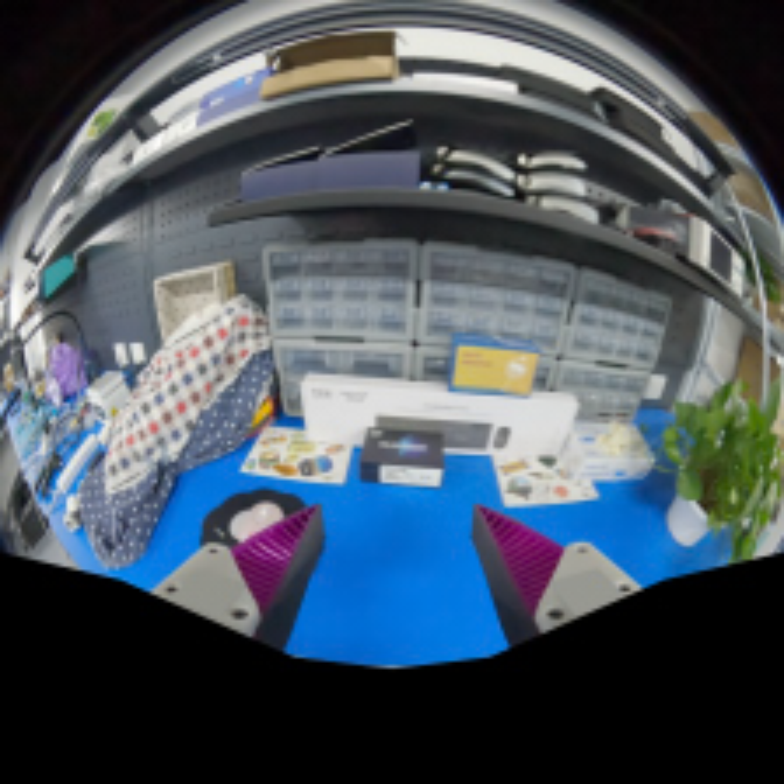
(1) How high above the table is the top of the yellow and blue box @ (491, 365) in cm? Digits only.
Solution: 23.6
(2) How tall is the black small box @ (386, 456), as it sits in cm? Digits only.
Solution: 5.4
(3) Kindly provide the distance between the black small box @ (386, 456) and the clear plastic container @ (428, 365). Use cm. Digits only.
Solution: 19.0
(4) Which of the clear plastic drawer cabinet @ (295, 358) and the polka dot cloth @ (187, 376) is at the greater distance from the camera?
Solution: clear plastic drawer cabinet
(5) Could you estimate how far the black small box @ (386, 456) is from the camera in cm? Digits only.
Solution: 52.0
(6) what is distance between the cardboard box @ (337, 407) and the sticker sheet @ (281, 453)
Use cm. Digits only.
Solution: 15.6
